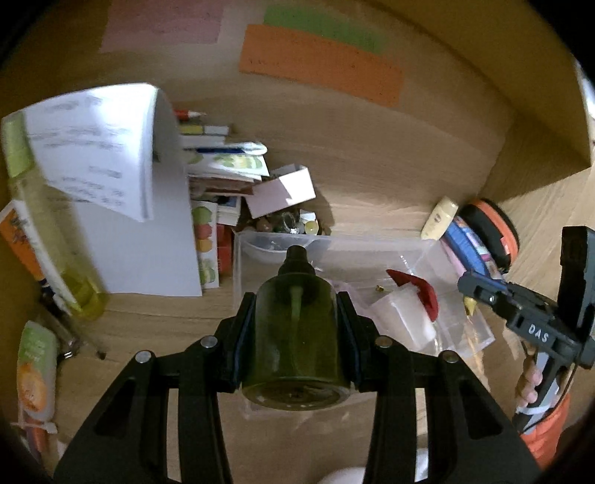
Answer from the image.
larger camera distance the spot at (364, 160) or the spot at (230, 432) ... The spot at (364, 160).
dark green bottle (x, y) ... (299, 327)
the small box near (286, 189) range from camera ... 23 cm.
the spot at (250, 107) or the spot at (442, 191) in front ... The spot at (250, 107).
